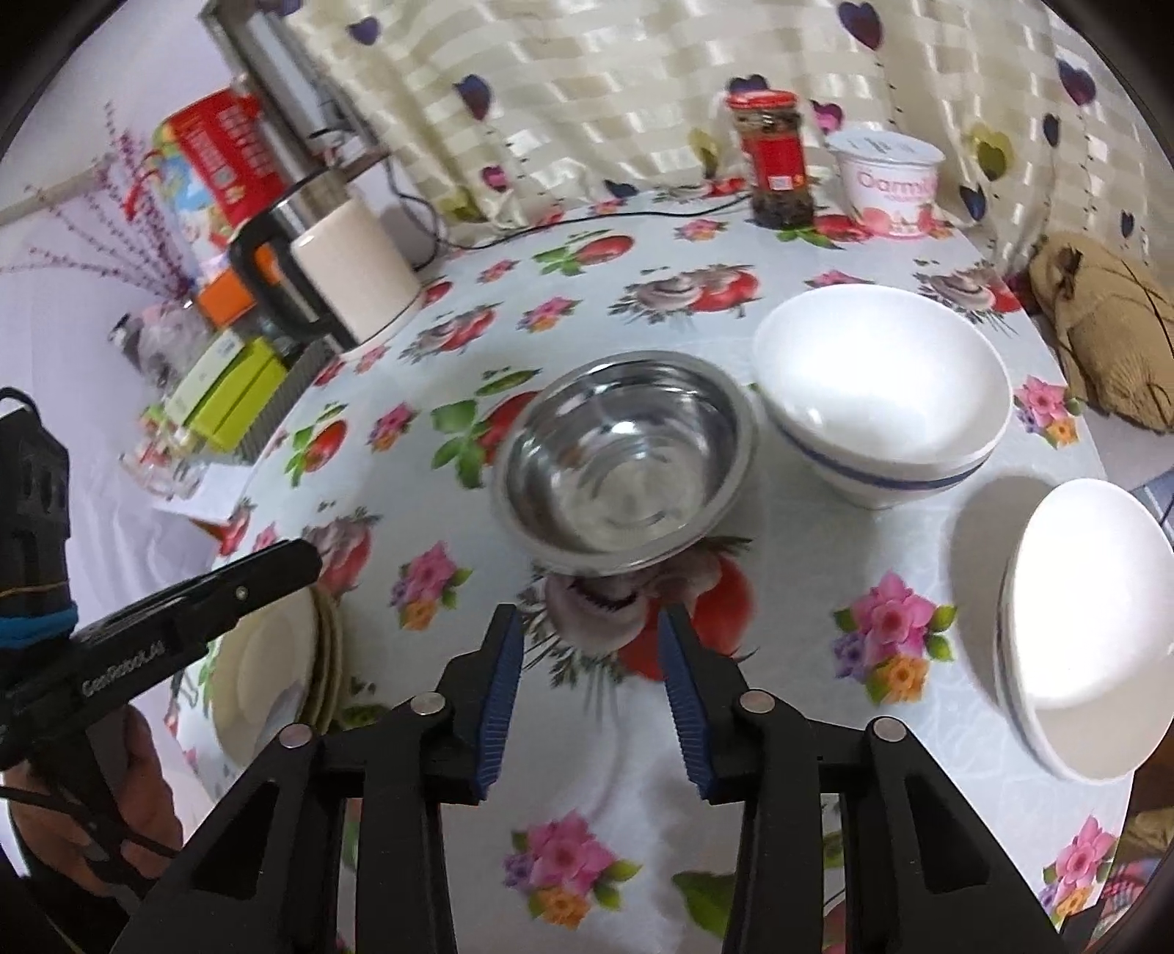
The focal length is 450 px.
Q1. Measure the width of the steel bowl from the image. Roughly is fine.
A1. 5 inches

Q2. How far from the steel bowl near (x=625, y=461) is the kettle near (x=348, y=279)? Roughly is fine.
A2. 16 inches

